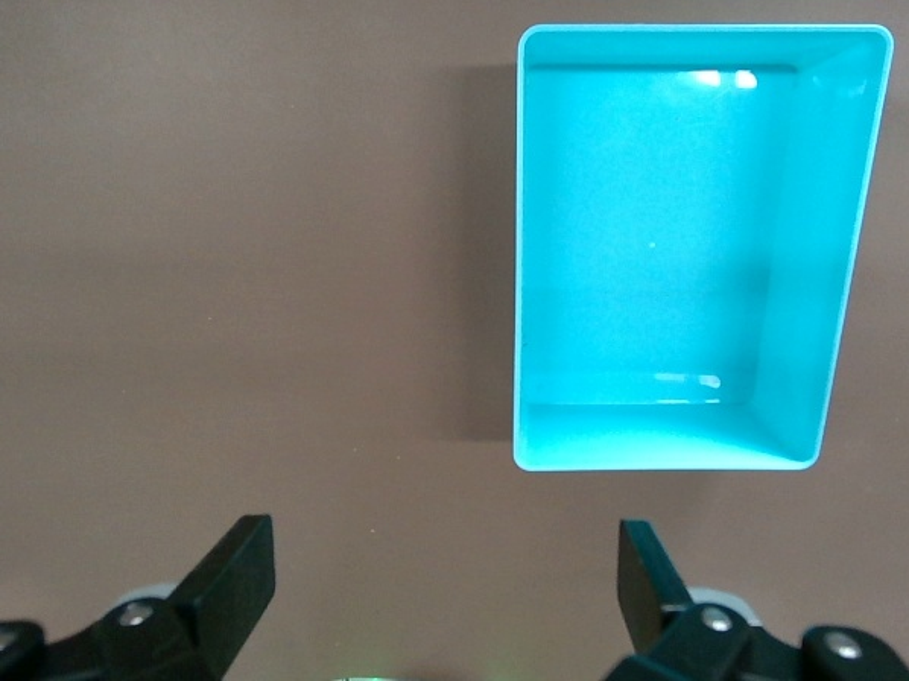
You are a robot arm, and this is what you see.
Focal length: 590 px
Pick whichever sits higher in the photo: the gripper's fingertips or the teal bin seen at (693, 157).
The teal bin seen at (693, 157)
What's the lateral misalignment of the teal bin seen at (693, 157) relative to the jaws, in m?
Right: 0.186m
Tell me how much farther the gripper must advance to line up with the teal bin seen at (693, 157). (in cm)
Approximately 35.0cm
